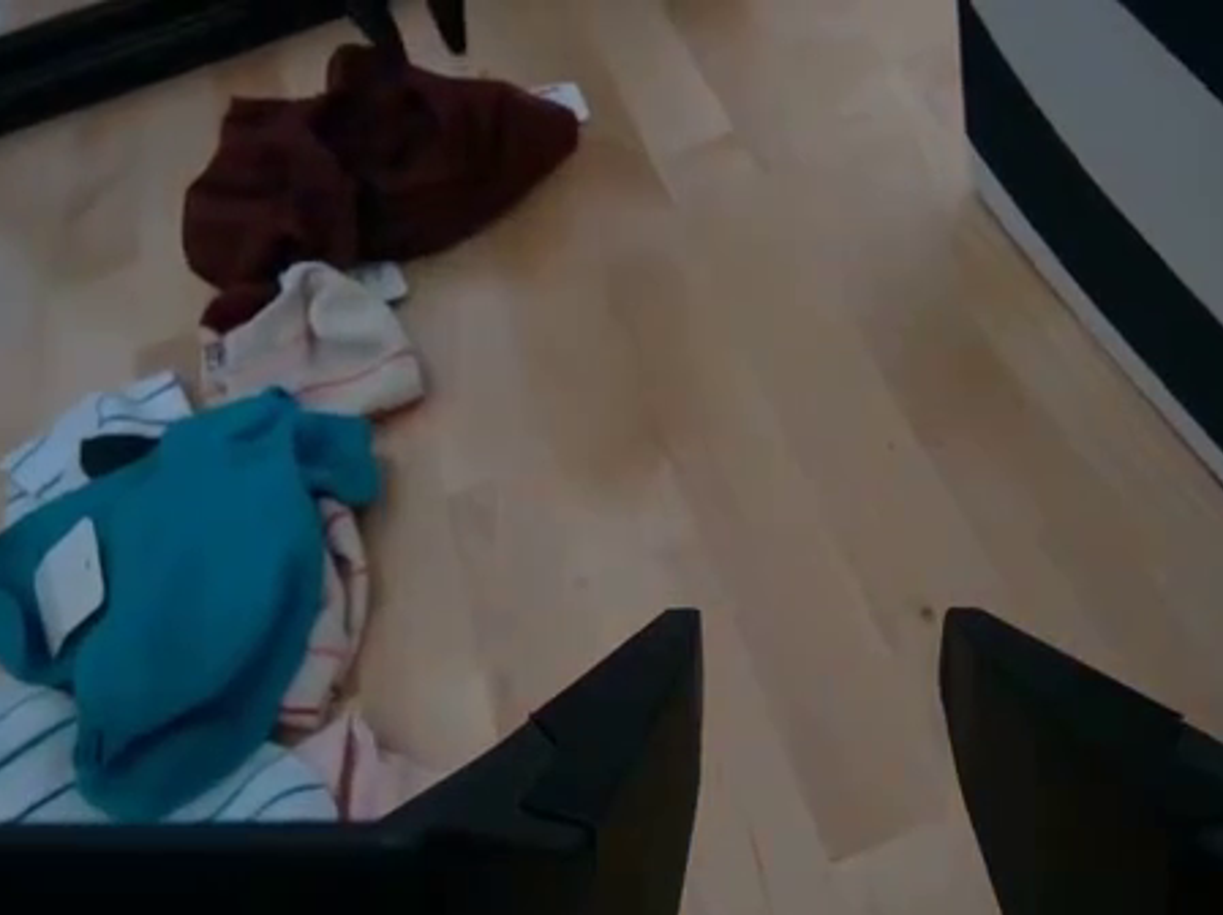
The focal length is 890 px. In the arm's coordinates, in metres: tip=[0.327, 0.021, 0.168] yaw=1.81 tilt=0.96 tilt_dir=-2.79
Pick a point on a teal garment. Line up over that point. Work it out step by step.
Teal garment: at (175, 665)
Going straight down, the gripper lands at: (872, 892)
Error right in the image ≈ -0.204 m
Error up in the image ≈ 0.059 m
Image right, in the arm's axes = (cos(yaw), sin(yaw)) = (cos(1.81), sin(1.81)) = (-0.237, 0.972)
Image up, in the arm's axes = (-sin(yaw), cos(yaw)) = (-0.972, -0.237)
Move = error right × image right + error up × image up = -0.204 × (-0.237, 0.972) + 0.059 × (-0.972, -0.237) = (-0.009, -0.212) m
New position = tip + move = (0.327, 0.021) + (-0.009, -0.212) = (0.318, -0.191) m
Length of the move = √((-0.009)² + (-0.212)²) = 0.212 m
Already lined up (within 0.02 m)? 0.212 ≥ 0.02, so no
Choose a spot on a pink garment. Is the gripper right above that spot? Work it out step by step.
Pink garment: at (369, 774)
Going straight down, the gripper lands at: (872, 892)
Error right in the image ≈ -0.157 m
Error up in the image ≈ 0.037 m
Image right, in the arm's axes = (cos(yaw), sin(yaw)) = (cos(1.81), sin(1.81)) = (-0.237, 0.972)
Image up, in the arm's axes = (-sin(yaw), cos(yaw)) = (-0.972, -0.237)
Move = error right × image right + error up × image up = -0.157 × (-0.237, 0.972) + 0.037 × (-0.972, -0.237) = (0.001, -0.161) m
New position = tip + move = (0.327, 0.021) + (0.001, -0.161) = (0.328, -0.140) m
Length of the move = √(0.001² + (-0.161)²) = 0.161 m
Lined up (within 0.02 m)? 0.161 ≥ 0.02, so no
